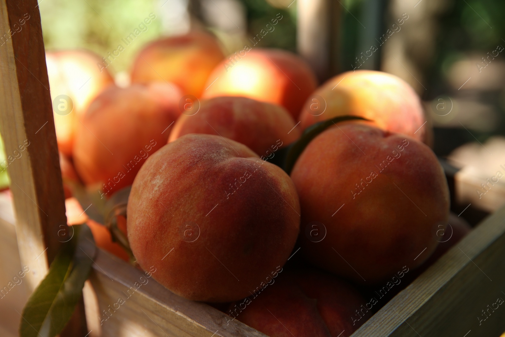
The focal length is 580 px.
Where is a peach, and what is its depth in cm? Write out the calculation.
Position in the image: (211, 217)
Endpoints: (130, 196), (295, 240)
Size in pixels = √((295 - 130)² + (240 - 196)²) = 171 px
True size ≈ 6.8 cm
Distance from the camera = focal length × true size / size in pixels = 580 × 6.8 / 171 = 23.1 cm
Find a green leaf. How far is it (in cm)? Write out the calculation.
Position in the image: (309, 138)
Endpoints: (282, 167), (357, 116)
Size in pixels = √((357 - 282)² + (167 - 116)²) = 91 px
True size ≈ 4.6 cm
Distance from the camera = focal length × true size / size in pixels = 580 × 4.6 / 91 = 29.3 cm
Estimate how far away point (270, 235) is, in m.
0.232
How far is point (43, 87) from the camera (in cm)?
24.9
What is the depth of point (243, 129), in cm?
29.8
